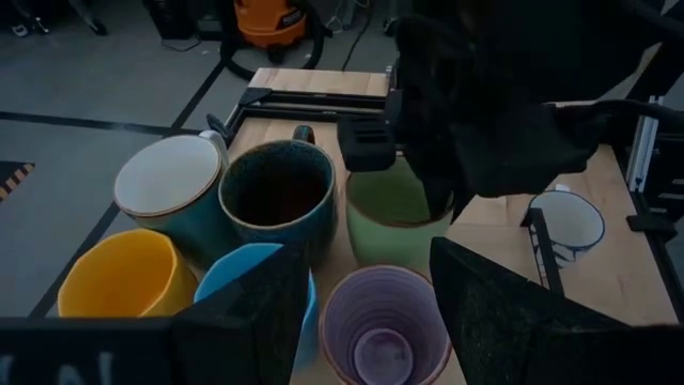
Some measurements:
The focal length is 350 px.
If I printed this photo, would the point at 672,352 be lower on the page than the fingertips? Yes.
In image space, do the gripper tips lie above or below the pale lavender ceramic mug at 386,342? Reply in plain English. In the shot, the gripper tips are above the pale lavender ceramic mug at 386,342.
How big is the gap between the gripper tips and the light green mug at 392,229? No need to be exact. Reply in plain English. The gap between the jaw tips and the light green mug at 392,229 is about 146 millimetres.
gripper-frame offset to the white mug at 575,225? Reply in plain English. The hand-frame displacement from the fingertips to the white mug at 575,225 is 273 millimetres right, 123 millimetres down and 289 millimetres forward.
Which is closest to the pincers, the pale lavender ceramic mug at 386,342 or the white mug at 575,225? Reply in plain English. The jaws are nearer to one of the pale lavender ceramic mug at 386,342 and the white mug at 575,225, namely the pale lavender ceramic mug.
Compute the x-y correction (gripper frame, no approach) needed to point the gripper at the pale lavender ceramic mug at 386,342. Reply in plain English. The alignment correction needed for the pale lavender ceramic mug at 386,342 in the gripper frame is 24 millimetres right and 158 millimetres down.
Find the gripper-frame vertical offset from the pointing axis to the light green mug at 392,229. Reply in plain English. In the gripper frame, the vertical correction needed to align with the light green mug at 392,229 is 54 millimetres down.
